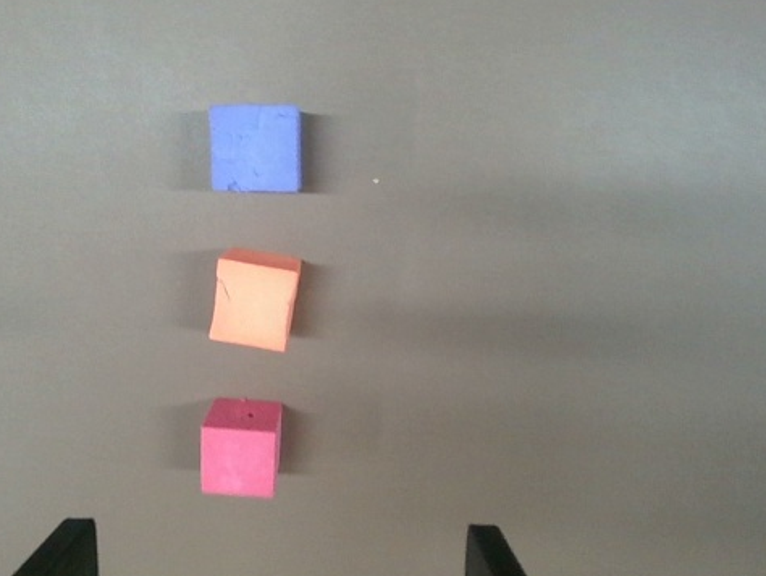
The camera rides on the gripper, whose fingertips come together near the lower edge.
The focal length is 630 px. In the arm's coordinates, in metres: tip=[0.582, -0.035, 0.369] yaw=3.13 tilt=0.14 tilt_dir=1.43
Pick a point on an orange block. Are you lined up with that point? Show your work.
Orange block: pixel (257, 283)
Spot straight below the gripper: (317, 295)
Offset right in the picture ≈ -0.043 m
Offset up in the picture ≈ 0.021 m
Picture right, in the arm's axes = (cos(yaw), sin(yaw)) = (cos(3.13), sin(3.13)) = (-1.000, 0.012)
Picture up, in the arm's axes = (-sin(yaw), cos(yaw)) = (-0.012, -1.000)
Move = offset right * picture right + offset up * picture up = -0.043 * (-1.000, 0.012) + 0.021 * (-0.012, -1.000) = (0.043, -0.022) m
Target = tip + move = (0.582, -0.035) + (0.043, -0.022) = (0.625, -0.057) m
Distance to move = sqrt(0.043^2 + (-0.022)^2) = 0.048 m
Lined up (within 0.02 m)? 0.048 >= 0.02, so no
